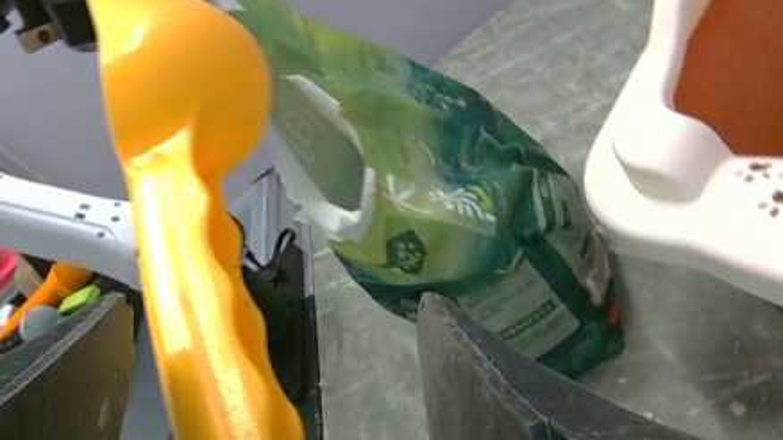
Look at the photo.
Operator: How far off are the gripper fingertips from the yellow scoop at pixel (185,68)?
Robot: 85 mm.
Operator: How far left/right must the TCP travel to sit in line with the litter box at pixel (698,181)?
Robot: 164 mm to the right.
Operator: quick check: the bag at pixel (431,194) left or right of the tool tip
Robot: Right.
Operator: how far till the fingertips are even with the bag
Robot: 153 mm.
Operator: Estimate how much forward motion is left before the fingertips draw even with the litter box.
Robot: 112 mm.
